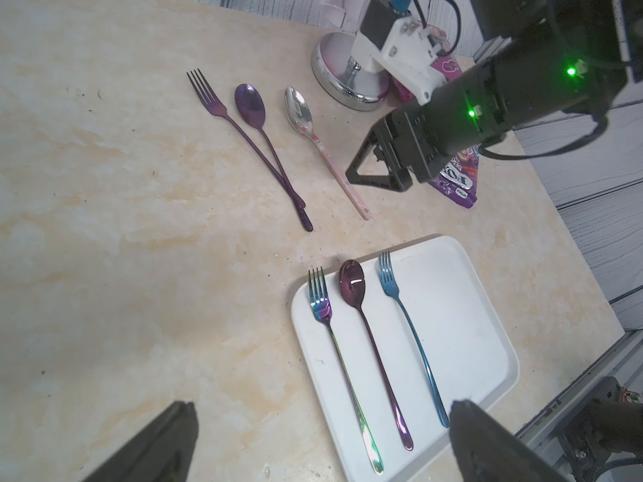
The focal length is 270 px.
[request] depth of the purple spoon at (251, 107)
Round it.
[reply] approximately 35 centimetres
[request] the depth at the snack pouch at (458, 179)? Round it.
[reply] approximately 48 centimetres
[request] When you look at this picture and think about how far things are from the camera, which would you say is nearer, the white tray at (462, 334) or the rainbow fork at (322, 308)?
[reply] the rainbow fork
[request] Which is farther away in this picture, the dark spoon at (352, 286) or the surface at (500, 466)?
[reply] the dark spoon at (352, 286)
